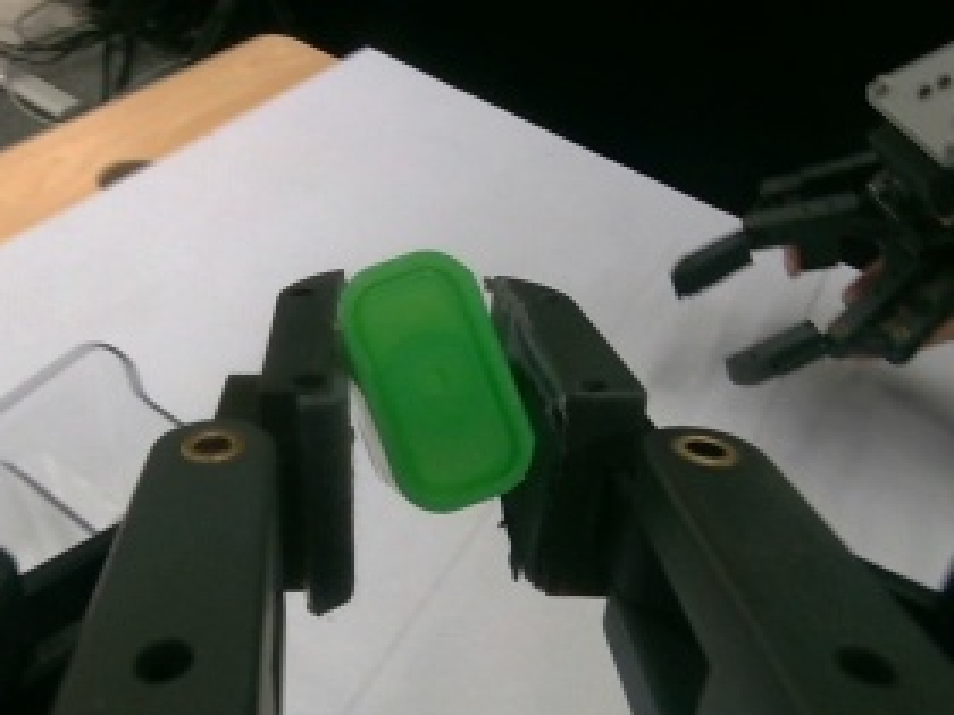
Input: Width of the green highlighter located at (451, 430) please.
Output: about 18 mm
Input: Could you tell me how long the green highlighter located at (451, 430) is in the real world?
Output: about 31 mm
Input: From this vantage point, how far off is the green highlighter located at (451, 430)?
Output: about 91 mm
